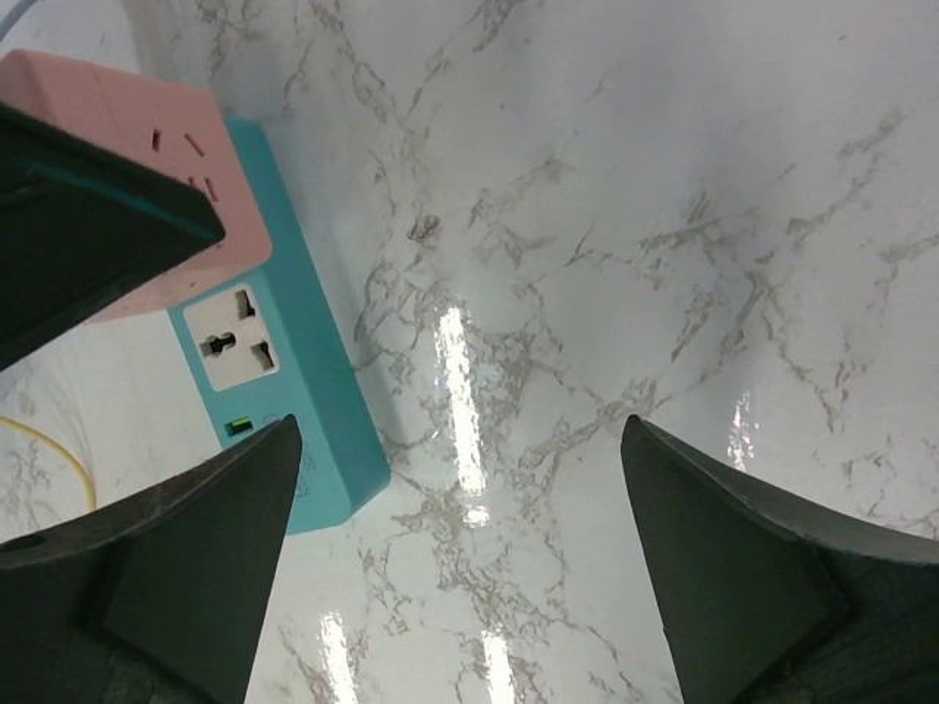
1. Which way, left or right in the image, would the light blue socket strip be shoved if the pink plug block @ (165, 125) were pushed straight into it?
right
2. To fix the centring error on the light blue socket strip, should the camera be rotated left or right?
left
3. If detections are sorted by top-left-origin y in descending order, which comes first, the pink plug block @ (165, 125) or the light blue socket strip?
the light blue socket strip
